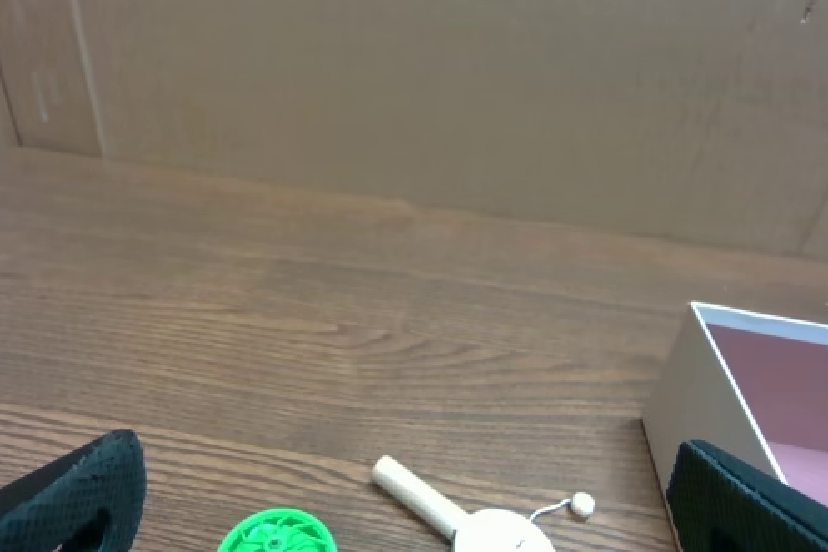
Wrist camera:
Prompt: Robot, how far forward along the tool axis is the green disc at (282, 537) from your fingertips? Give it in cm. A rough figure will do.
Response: Approx. 9 cm.

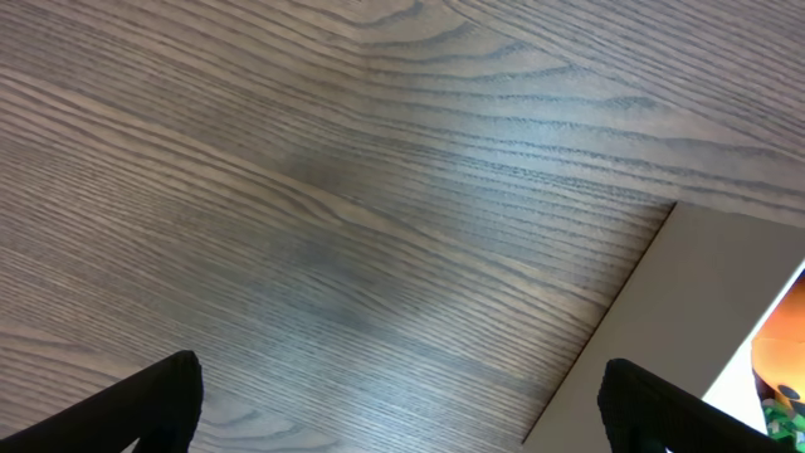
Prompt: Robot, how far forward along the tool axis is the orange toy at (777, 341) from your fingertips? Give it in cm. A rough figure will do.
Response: Approx. 9 cm.

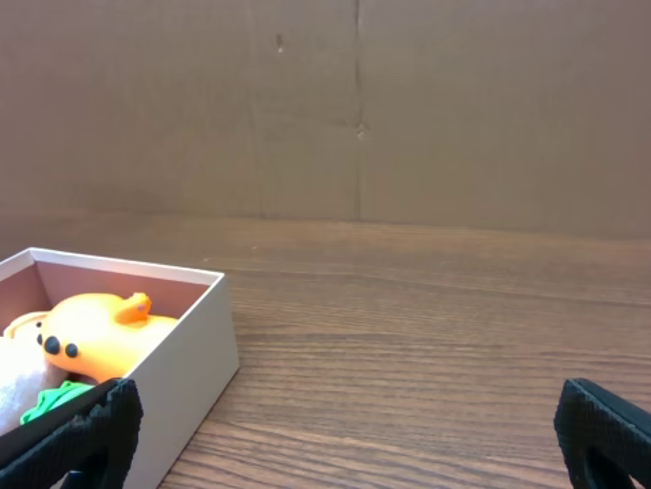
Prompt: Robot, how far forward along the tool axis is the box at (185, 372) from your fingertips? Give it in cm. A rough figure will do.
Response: Approx. 15 cm.

